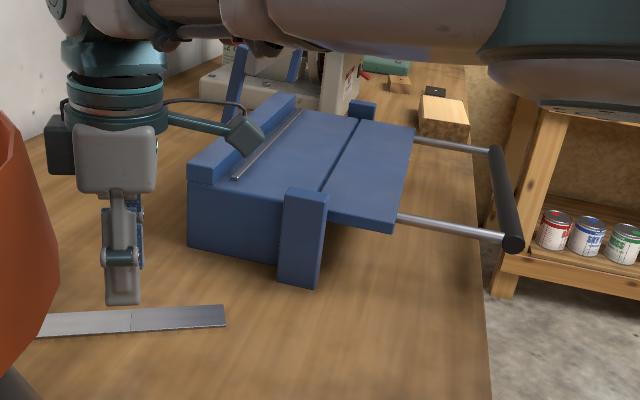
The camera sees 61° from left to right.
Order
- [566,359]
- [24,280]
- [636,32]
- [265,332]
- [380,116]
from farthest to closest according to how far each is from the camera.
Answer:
1. [566,359]
2. [380,116]
3. [265,332]
4. [24,280]
5. [636,32]

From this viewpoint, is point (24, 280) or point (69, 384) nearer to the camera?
point (24, 280)

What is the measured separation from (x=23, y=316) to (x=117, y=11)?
161mm

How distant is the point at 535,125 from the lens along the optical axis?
2456mm

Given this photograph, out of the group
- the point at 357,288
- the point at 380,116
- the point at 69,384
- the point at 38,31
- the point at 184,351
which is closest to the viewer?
the point at 69,384

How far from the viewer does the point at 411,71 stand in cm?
156.0

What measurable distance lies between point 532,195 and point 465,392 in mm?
1652

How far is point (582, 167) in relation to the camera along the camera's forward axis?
248.5 centimetres

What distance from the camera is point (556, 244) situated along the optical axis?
202.5 cm

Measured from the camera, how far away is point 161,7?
27.1 cm

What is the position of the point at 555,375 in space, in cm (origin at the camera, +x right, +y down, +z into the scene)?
(76.9, 57.3, 178.1)

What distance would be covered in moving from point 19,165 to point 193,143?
2.164 ft

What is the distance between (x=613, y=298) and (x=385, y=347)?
2120 millimetres

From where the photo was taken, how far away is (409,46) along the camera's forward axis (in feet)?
0.554

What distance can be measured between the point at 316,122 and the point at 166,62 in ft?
1.347

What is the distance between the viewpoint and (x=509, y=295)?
213.6 cm

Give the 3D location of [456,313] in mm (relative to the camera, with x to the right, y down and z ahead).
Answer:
(135, 112, 538)

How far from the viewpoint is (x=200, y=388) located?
41.4 centimetres

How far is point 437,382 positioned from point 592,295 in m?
2.081

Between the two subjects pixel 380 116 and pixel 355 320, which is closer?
pixel 355 320

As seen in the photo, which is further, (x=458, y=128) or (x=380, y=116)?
(x=380, y=116)

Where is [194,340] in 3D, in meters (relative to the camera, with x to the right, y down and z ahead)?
(-0.106, 0.119, 0.461)

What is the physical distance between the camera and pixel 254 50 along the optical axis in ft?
0.765
